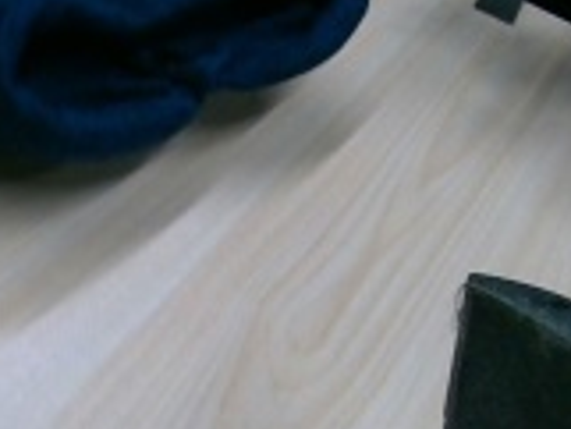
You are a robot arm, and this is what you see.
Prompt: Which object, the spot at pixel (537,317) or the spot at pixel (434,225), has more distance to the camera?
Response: spot at pixel (434,225)

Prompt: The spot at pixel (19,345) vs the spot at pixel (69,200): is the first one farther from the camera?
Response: No

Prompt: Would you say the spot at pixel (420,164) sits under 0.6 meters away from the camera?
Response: Yes

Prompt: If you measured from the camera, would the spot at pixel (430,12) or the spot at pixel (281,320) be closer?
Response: spot at pixel (281,320)

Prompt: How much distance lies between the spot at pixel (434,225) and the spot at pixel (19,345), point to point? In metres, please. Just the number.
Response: 0.146

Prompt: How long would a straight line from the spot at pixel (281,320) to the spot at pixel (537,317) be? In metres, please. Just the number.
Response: 0.125

